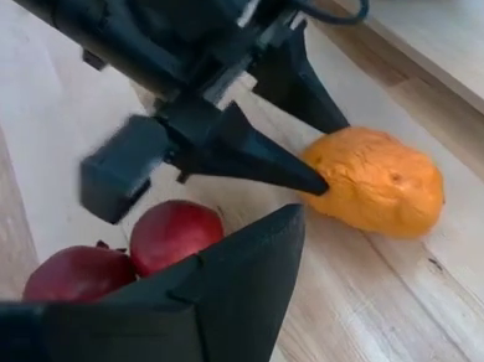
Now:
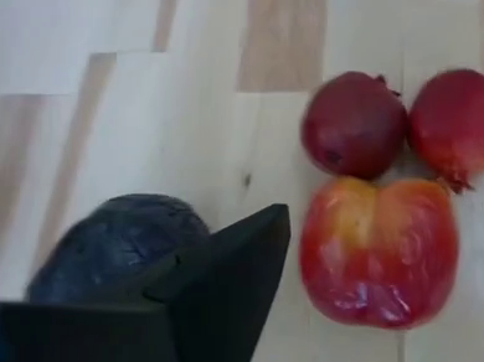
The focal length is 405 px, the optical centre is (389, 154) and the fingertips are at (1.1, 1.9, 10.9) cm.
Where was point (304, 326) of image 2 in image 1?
out of view
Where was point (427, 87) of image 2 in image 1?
[137, 228]
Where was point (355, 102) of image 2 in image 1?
[73, 266]
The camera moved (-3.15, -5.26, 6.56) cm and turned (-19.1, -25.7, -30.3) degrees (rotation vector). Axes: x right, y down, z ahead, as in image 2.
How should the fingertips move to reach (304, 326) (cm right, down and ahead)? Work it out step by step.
In image 1: out of view, so can't triangulate
Depth ≈ 17.4 cm
Right of the camera = (x − centre x) × depth / focal length = (304 − 389) × 17.4 / 405 = -3.7 cm
Down from the camera = (y − centre y) × depth / focal length = (326 − 154) × 17.4 / 405 = 7.4 cm
From the fingertips = (right, down, depth) − fingertips = (-3.7, 7.4, 17.4) − (1.1, 1.9, 10.9) = (-4.8, 5.5, 6.5) cm
Between the fingers? no
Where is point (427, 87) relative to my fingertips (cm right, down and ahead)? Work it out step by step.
In image 1: (137, 228)
Lens distortion: small
With the camera's turn undone = (137, 228) rotated by (19.1, 25.7, 30.3) degrees = (366, 17)
Parallax in y = 17 − 87 = -70 px
Pixels from centre = 17 − 154 = -137 px
Depth = (focal length × move down − pixels from centre × move ahead) / parallax = (405 × (-5.26) − (-137) × 6.56) / (-70) = (-2130.3 − (-898.72)) / (-70) = -1231.58 / (-70) = 17.6 cm
Right of the camera = (x − centre x) × depth / focal length = (427 − 389) × 17.6 / 405 = 1.7 cm
Down from the camera = (y − centre y) × depth / focal length = (87 − 154) × 17.6 / 405 = -2.9 cm
From the fingertips = (right, down, depth) − fingertips = (1.7, -2.9, 17.6) − (1.1, 1.9, 10.9) = (0.6, -4.8, 6.7) cm
Between the fingers? no
